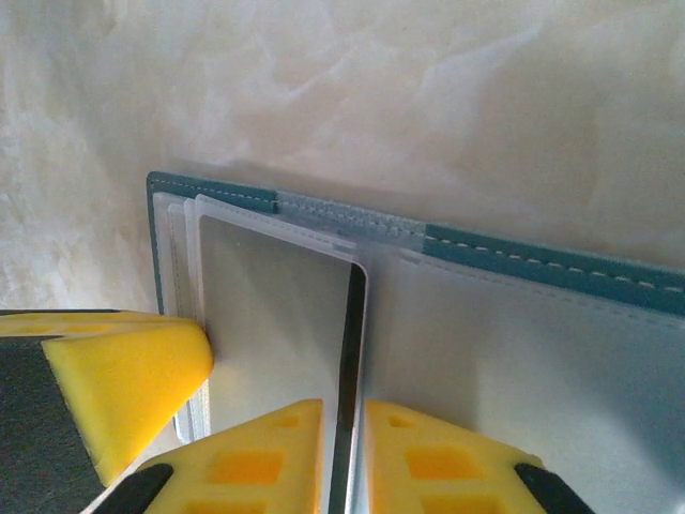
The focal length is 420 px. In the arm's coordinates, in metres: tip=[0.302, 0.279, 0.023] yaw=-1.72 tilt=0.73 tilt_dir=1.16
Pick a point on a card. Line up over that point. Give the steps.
Card: at (284, 332)
Going straight down, the gripper lands at: (364, 406)
Gap right in the image ~ -0.027 m
Gap up in the image ~ 0.011 m
Image right, in the arm's axes = (cos(yaw), sin(yaw)) = (cos(-1.72), sin(-1.72)) = (-0.149, -0.989)
Image up, in the arm's axes = (-sin(yaw), cos(yaw)) = (0.989, -0.149)
Move = gap right * image right + gap up * image up = -0.027 * (-0.149, -0.989) + 0.011 * (0.989, -0.149) = (0.015, 0.025) m
Target = tip + move = (0.302, 0.279) + (0.015, 0.025) = (0.317, 0.304) m
Length of the move = sqrt(0.015**2 + 0.025**2) = 0.029 m
Lined up before moving (within 0.02 m)? 0.029 >= 0.02, so no
